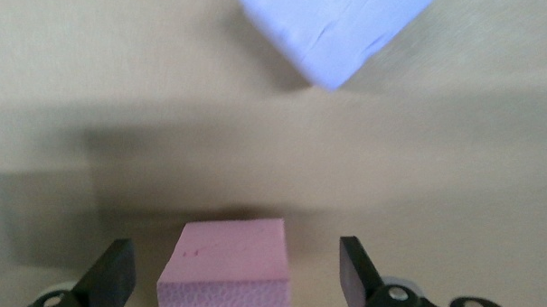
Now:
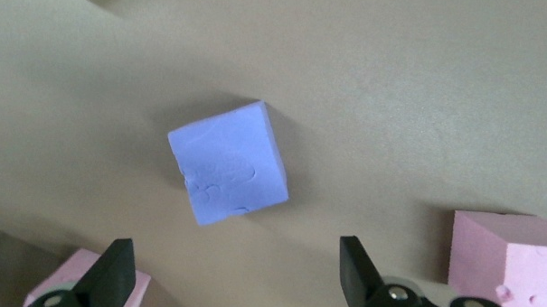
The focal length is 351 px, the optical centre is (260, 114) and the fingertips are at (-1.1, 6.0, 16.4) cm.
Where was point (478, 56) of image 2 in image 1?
out of view
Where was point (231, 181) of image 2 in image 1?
[347, 11]
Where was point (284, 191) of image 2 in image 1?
out of view
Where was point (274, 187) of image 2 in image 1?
out of view
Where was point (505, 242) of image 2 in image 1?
out of view
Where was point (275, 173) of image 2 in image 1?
out of view
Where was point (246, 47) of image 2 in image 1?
out of view
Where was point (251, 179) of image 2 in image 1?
out of view
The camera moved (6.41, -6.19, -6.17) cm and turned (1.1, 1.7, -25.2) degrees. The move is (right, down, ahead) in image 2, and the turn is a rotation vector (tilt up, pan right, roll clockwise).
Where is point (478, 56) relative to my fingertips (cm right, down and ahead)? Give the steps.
Match in image 1: out of view, so can't triangulate
Estimated depth ~ 25.3 cm
Right of the camera ~ 15.9 cm
Down from the camera ~ -4.2 cm
From the fingertips = (right, down, depth) - fingertips = (15.9, -4.2, 25.3) - (-1.1, 6.0, 16.4) = (17.0, -10.2, 8.9) cm
Would the fingertips close on that exact spot? no
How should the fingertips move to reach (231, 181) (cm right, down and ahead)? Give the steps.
Match in image 1: (347, 11)
Lens distortion: small
With the camera's turn undone = (347, 11) rotated by (-1.1, -1.7, 25.2) degrees = (370, 63)
Parallax in x = 370 - 231 = 139 px
Pixels from centre = 370 - 260 = 110 px
Depth = (focal length * move right - pixels from centre * move ahead) / parallax = (351 * 6.41 - 110 * (-6.17)) / 139 = (2249.91 - (-678.7)) / 139 = 2928.61 / 139 = 21.1 cm
Right of the camera = (x - centre x) * depth / focal length = (231 - 260) * 21.1 / 351 = -1.7 cm
Down from the camera = (y - centre y) * depth / focal length = (181 - 114) * 21.1 / 351 = 4.0 cm
From the fingertips = (right, down, depth) - fingertips = (-1.7, 4.0, 21.1) - (-1.1, 6.0, 16.4) = (-0.6, -2.0, 4.7) cm
Would the fingertips close on that exact spot? no
